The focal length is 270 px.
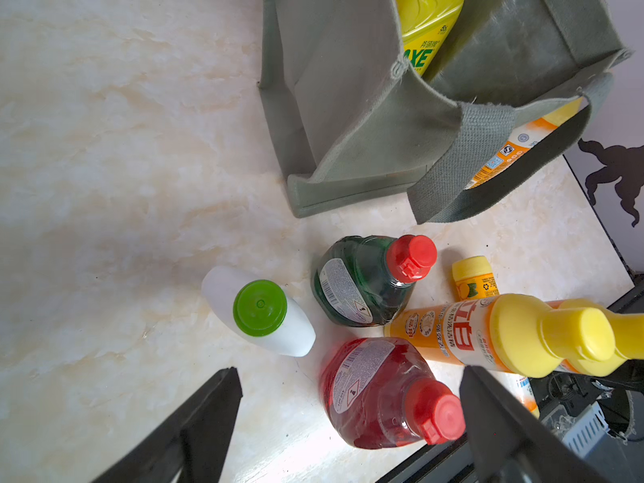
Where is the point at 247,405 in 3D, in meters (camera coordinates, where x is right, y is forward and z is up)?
(-0.077, 0.304, -0.164)

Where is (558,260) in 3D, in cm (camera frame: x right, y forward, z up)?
(45.2, 47.1, -3.3)

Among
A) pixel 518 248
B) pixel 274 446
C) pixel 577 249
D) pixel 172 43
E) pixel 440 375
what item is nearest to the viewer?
pixel 274 446

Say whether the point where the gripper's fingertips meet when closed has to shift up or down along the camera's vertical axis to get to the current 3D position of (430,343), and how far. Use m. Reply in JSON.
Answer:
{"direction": "down", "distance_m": 0.045}

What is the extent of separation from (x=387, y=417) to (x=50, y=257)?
35.1cm

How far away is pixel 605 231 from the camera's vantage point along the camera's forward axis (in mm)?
566

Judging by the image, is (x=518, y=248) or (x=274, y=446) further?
(x=518, y=248)

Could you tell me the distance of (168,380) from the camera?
0.29 metres

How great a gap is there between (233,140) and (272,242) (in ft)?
0.48

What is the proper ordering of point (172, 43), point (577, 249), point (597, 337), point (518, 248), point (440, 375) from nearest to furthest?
point (597, 337) → point (440, 375) → point (172, 43) → point (518, 248) → point (577, 249)

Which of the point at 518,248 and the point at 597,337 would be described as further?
the point at 518,248

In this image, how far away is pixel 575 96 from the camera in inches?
6.44

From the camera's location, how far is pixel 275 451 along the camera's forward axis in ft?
0.98

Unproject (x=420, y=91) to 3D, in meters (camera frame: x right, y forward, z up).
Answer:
(0.055, 0.142, 0.078)

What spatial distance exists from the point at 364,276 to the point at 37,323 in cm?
31.3

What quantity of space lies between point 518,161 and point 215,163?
0.35 metres

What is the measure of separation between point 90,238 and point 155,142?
12.6 cm

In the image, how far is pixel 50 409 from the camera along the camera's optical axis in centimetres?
27.2

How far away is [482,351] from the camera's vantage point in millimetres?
195

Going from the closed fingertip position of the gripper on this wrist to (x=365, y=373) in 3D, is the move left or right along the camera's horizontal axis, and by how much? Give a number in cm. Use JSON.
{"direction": "right", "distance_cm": 2.7}

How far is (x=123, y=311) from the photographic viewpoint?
303 millimetres

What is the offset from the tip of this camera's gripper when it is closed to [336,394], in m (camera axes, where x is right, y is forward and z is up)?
(0.006, 0.162, -0.088)

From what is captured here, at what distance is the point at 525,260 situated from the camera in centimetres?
45.2

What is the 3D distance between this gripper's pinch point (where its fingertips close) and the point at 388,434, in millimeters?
115

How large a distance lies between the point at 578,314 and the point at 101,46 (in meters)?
0.56

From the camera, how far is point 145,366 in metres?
0.29

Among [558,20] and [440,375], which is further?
[440,375]
